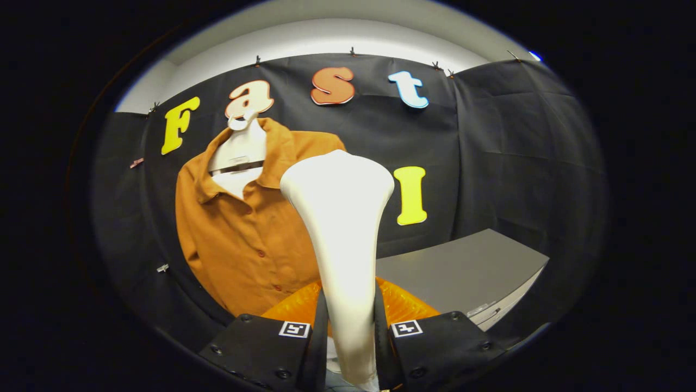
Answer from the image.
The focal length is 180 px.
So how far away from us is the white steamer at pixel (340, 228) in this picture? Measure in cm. 10.8 cm.
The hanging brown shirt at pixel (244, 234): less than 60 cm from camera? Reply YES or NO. YES.
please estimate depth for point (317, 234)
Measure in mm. 110 mm.
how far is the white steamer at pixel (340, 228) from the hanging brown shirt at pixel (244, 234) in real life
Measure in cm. 25.6 cm.
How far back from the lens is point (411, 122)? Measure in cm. 75.5 cm.
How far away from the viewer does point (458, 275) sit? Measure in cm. 33.3 cm.
